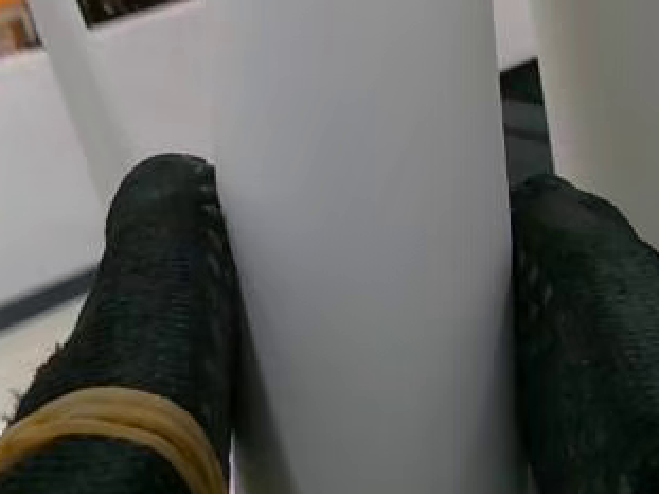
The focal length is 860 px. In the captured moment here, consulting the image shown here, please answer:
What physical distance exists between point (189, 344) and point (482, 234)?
0.095 ft

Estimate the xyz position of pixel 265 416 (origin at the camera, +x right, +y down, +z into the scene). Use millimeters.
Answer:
(-6, 16, 81)

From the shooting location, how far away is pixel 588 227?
0.261ft

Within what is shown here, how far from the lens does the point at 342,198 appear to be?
0.075 m

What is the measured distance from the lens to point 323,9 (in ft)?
0.240

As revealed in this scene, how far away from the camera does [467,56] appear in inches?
3.06

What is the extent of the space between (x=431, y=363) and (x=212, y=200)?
2.6 cm

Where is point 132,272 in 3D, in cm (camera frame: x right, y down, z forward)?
(-1.7, 0.2, 7.3)

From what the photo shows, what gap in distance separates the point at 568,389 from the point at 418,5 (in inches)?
1.36

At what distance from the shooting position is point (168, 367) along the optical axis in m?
0.065

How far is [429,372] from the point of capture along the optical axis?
77 mm

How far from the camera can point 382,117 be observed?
7.4 centimetres

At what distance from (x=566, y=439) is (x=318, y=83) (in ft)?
0.117

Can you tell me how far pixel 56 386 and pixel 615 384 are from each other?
4.1 centimetres

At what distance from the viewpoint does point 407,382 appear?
0.077 m

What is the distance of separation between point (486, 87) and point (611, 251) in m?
0.019

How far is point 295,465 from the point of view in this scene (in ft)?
0.263

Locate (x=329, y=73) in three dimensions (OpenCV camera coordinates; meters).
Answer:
(0.000, -0.015, 0.074)
